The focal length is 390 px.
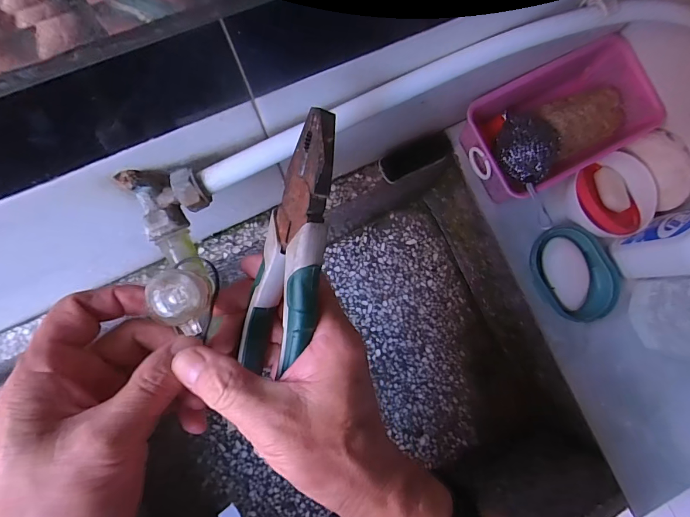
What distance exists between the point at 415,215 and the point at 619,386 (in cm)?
38.1

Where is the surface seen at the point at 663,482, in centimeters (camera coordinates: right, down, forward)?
(36.9, 26.0, 42.0)

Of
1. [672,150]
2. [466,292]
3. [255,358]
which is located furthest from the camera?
[466,292]

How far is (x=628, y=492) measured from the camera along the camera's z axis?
415 millimetres

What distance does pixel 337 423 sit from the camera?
0.649 ft

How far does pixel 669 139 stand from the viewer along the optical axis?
38.7cm

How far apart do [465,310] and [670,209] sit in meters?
0.325

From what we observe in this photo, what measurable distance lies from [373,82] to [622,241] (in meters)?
0.343

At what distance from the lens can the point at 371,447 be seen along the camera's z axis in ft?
0.675

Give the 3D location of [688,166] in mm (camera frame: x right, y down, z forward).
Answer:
(365, -97, 384)

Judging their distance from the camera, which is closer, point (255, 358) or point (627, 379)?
point (255, 358)

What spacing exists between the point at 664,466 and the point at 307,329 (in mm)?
490

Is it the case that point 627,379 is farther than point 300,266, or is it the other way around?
point 627,379

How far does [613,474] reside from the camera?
42.4cm

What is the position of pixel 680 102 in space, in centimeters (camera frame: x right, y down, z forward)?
(36.0, -16.8, 38.8)

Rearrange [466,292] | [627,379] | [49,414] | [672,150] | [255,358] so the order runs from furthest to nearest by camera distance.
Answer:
[466,292] → [627,379] → [672,150] → [255,358] → [49,414]

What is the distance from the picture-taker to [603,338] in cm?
43.4

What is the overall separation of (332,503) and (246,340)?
10.0 cm

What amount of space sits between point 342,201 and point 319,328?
260 millimetres

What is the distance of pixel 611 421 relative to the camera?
0.430 m

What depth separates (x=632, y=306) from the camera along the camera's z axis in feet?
1.405

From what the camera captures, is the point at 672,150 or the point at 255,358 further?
the point at 672,150

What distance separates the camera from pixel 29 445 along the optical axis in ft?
0.594
